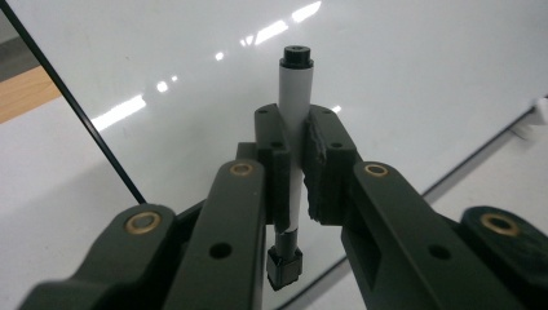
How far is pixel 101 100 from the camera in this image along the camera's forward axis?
0.408ft

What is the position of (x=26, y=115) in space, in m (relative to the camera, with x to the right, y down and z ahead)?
(-0.248, -0.040, 0.279)

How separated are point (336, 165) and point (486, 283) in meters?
0.045

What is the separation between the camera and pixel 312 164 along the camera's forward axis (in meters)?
0.095

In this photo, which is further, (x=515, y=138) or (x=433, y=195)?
(x=515, y=138)

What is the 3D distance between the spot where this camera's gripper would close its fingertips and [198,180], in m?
0.058

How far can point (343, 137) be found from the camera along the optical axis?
0.291 feet

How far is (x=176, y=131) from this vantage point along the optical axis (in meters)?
0.137

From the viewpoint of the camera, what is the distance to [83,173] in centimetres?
24.7

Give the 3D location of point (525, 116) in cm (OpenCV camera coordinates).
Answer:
(20.7, -3.2, 23.0)

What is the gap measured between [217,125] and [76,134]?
203 millimetres

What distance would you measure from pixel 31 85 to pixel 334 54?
1.082ft

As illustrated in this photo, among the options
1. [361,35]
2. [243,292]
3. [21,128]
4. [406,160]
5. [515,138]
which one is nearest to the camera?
[243,292]

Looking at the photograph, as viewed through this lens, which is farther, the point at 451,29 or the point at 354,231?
the point at 451,29

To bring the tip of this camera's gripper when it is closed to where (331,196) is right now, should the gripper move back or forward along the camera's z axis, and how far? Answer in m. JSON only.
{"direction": "back", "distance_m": 0.020}

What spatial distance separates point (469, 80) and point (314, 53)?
126 millimetres

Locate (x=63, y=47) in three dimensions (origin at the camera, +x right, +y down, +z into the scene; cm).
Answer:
(-8.9, -4.6, 11.8)

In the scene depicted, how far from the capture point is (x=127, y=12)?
0.411ft

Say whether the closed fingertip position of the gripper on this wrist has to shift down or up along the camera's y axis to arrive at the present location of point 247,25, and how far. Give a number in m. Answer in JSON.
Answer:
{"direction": "up", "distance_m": 0.062}

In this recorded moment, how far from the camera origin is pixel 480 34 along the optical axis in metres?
0.201

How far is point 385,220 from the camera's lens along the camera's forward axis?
0.202 feet

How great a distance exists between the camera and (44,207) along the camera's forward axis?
0.231 meters

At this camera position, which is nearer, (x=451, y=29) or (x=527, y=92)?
(x=451, y=29)

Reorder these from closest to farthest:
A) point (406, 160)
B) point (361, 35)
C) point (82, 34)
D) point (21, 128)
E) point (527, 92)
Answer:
point (82, 34), point (361, 35), point (406, 160), point (527, 92), point (21, 128)

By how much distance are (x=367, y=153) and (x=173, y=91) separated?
11.8 cm

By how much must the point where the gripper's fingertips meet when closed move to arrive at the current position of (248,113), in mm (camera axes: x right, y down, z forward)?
(-18, -18, 40)

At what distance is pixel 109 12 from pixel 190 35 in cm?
3.5
